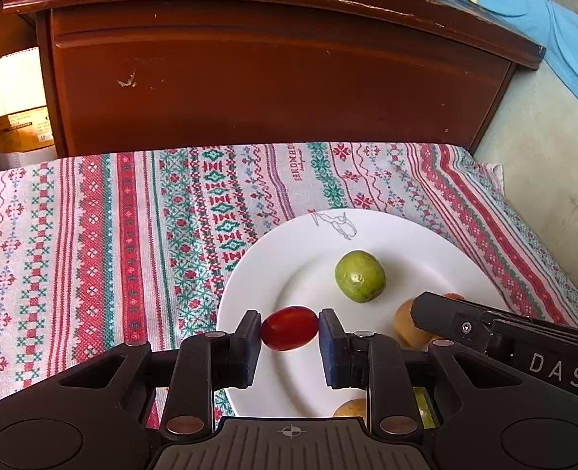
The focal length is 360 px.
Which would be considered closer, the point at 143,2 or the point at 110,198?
the point at 143,2

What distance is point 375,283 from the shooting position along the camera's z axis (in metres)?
0.213

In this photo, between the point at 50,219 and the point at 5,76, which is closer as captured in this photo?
the point at 50,219

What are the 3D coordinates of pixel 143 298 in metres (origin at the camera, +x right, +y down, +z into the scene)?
(-0.087, 0.038, 0.203)

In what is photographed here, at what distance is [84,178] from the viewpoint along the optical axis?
243mm

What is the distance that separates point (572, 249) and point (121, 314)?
396 millimetres

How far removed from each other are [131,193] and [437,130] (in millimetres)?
307

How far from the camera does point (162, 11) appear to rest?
0.680 ft

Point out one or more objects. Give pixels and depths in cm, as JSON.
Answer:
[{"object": "white plate", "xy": [414, 236], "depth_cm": 26.7}, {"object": "small red tomato", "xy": [290, 327], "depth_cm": 14.0}]

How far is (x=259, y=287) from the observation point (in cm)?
21.4

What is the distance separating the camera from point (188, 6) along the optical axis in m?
0.208

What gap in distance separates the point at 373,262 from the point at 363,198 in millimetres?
102

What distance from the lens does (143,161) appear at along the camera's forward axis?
259 millimetres

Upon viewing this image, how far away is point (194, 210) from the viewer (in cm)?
25.8

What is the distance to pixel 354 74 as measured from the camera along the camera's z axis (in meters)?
0.285

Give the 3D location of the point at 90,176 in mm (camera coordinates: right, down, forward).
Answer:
(-151, -44, 245)

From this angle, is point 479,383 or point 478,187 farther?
point 478,187

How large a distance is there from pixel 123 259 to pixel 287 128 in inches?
7.06
